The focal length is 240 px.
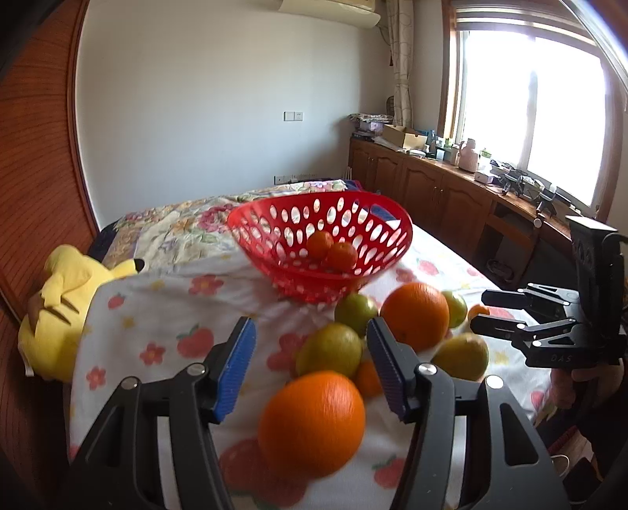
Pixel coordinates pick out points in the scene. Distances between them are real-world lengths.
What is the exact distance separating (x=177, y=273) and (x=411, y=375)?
14.85 inches

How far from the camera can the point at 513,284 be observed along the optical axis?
1146 mm

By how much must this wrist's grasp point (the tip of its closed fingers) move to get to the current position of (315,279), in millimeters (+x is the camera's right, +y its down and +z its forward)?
(4, -17, 96)

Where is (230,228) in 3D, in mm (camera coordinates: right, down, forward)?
(-92, -36, 262)

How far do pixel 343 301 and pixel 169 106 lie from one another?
2038 mm

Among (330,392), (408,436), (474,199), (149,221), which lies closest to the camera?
(330,392)

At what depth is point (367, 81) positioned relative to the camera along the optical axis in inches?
72.22

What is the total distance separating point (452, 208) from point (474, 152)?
1.535 feet

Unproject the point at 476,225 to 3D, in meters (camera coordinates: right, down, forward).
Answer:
(0.966, -0.204, 1.170)

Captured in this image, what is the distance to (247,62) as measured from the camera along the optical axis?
1402 millimetres

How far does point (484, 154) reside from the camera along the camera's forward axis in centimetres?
121.6

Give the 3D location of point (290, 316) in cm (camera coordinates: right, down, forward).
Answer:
(-2.7, 7.1, 29.7)

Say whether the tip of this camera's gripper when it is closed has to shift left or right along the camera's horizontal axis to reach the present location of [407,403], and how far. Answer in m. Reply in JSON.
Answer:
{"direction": "right", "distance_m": 0.032}

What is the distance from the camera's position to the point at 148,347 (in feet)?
0.766

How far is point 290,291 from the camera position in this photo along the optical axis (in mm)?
296

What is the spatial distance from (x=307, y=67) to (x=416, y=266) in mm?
2076

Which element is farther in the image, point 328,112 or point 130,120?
point 328,112

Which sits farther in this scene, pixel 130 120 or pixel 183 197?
pixel 183 197

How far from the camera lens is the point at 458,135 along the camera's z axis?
156.4 centimetres

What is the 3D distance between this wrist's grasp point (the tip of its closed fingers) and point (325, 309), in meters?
0.183

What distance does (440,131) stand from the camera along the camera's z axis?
1.578 metres

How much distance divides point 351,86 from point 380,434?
2.468 meters

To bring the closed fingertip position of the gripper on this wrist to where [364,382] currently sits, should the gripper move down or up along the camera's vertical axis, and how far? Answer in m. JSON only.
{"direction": "down", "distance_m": 0.079}

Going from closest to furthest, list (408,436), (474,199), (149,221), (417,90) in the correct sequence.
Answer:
(408,436)
(149,221)
(474,199)
(417,90)

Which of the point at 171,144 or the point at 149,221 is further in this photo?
the point at 171,144

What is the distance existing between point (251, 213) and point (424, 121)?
206.0 cm

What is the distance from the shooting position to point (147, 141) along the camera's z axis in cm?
144.8
